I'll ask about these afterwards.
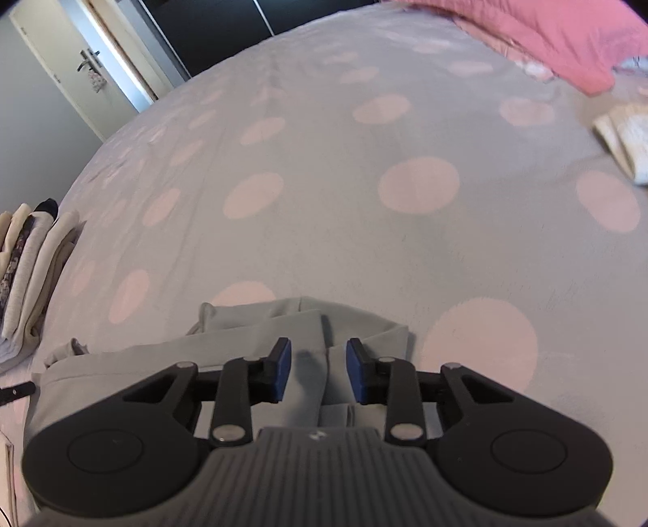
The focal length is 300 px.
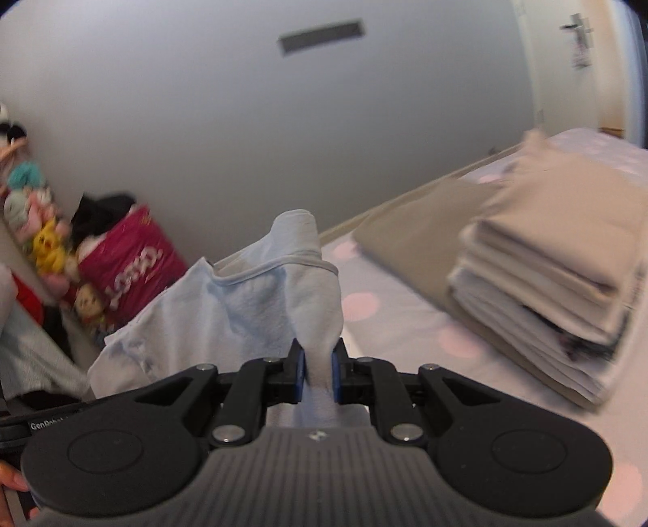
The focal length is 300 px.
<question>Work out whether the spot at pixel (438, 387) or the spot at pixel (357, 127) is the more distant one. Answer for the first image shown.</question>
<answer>spot at pixel (357, 127)</answer>
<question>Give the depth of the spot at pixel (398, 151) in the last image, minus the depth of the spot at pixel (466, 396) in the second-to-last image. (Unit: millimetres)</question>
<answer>1312</answer>
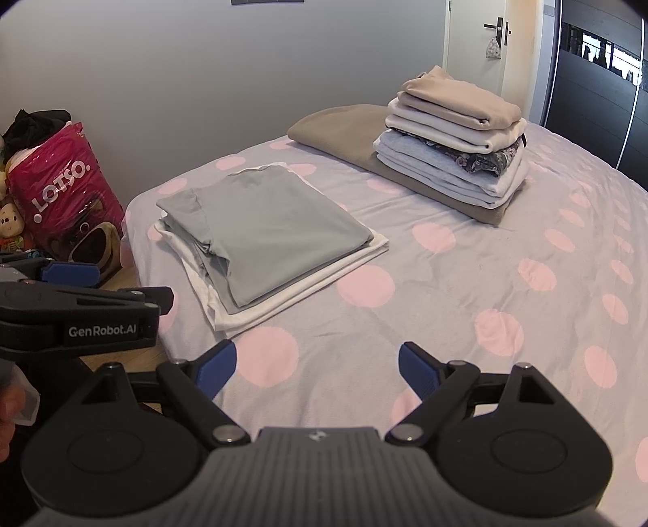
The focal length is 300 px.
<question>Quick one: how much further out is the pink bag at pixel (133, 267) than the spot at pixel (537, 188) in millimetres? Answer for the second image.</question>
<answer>742</answer>
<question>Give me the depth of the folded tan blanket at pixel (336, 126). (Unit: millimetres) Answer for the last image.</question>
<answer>646</answer>
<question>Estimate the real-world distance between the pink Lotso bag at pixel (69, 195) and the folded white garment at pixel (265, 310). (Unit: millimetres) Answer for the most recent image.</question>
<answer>1029</answer>
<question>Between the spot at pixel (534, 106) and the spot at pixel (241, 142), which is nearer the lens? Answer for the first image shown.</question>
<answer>spot at pixel (534, 106)</answer>
